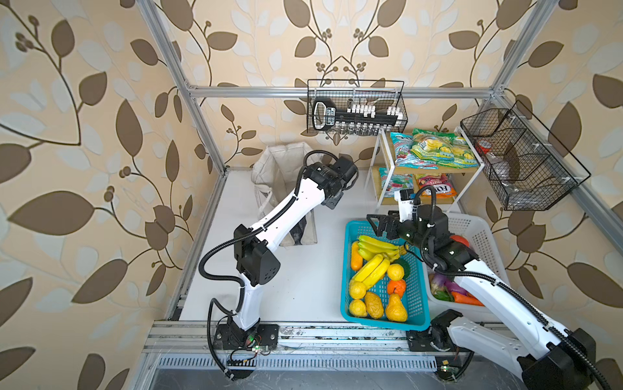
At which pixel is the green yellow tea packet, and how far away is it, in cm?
(428, 145), 75.7 cm
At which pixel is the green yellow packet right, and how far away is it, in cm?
(464, 156), 76.2 cm
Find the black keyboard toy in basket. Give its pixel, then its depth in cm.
(358, 117), 84.5 cm
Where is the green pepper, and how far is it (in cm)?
(444, 294), 77.5 cm
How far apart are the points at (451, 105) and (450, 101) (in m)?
0.019
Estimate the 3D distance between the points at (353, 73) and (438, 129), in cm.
47.9
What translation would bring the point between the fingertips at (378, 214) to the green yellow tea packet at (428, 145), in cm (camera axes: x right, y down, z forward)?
15.3, -22.0, -1.5
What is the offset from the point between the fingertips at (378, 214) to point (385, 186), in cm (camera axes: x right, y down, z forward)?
3.4, -9.1, 4.0
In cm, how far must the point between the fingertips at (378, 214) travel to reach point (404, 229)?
12.5
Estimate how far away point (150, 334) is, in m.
0.769
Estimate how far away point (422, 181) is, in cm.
93.1
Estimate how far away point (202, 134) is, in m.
1.070
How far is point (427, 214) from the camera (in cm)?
57.5
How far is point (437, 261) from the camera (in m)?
0.550
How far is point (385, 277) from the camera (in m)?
0.814
